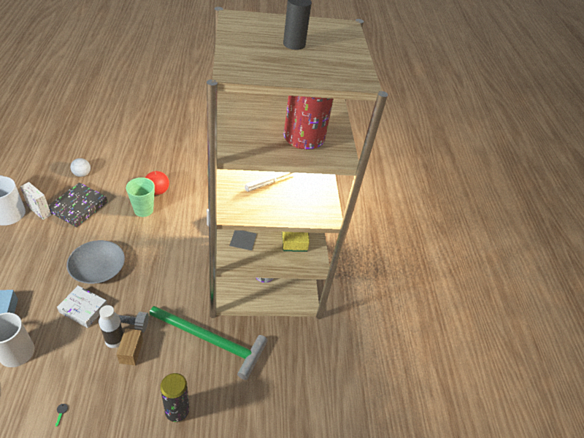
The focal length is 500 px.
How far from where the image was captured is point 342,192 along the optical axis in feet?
5.379

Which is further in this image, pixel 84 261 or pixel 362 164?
pixel 84 261

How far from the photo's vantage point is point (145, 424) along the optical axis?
3.516ft

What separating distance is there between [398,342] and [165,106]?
1.192m

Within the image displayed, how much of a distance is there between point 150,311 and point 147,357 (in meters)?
0.115

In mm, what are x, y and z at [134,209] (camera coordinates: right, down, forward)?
(-458, -29, 1448)

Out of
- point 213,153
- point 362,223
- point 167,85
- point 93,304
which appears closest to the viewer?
point 213,153

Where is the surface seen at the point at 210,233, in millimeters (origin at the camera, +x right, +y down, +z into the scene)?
(-168, 31, 1028)

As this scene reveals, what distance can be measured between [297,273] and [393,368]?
0.344m

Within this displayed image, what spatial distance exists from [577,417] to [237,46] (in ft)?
3.772

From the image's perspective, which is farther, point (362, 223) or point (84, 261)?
point (362, 223)

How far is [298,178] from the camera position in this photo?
114.4cm

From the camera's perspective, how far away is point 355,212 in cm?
158.2

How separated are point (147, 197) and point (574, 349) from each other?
1235 mm

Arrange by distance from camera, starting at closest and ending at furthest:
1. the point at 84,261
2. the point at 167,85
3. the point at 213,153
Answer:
1. the point at 213,153
2. the point at 84,261
3. the point at 167,85

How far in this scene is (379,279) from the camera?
4.627ft

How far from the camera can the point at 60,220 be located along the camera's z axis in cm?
142.4

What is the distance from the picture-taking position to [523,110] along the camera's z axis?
211.3 cm

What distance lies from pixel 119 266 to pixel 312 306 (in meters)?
0.523

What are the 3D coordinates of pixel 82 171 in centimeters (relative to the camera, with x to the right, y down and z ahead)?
(-63.9, -14.4, 152.1)

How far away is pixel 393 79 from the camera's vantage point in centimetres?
216.2

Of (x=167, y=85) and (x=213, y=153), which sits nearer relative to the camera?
(x=213, y=153)

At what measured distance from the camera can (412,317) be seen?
1.337 m
